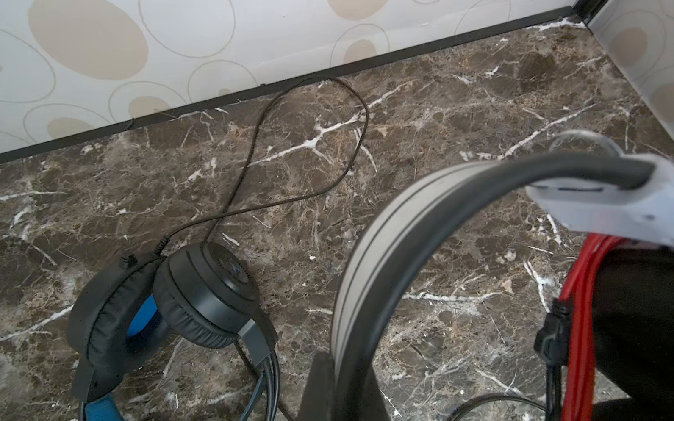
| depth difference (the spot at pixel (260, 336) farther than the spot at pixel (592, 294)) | 13.5 centimeters. |
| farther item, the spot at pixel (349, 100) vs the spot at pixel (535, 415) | The spot at pixel (349, 100). |
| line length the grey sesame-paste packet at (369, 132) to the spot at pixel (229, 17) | No grey sesame-paste packet in view. |
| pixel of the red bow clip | Red bow clip not found. |
